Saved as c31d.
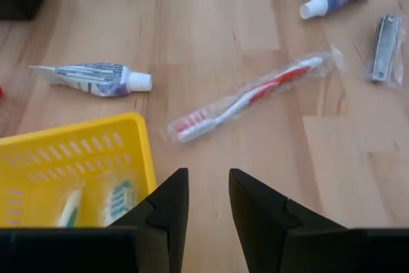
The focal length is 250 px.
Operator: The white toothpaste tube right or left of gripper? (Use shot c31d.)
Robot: left
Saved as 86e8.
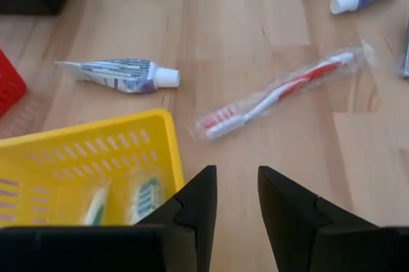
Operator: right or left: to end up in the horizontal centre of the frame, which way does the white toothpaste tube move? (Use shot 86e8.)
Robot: right
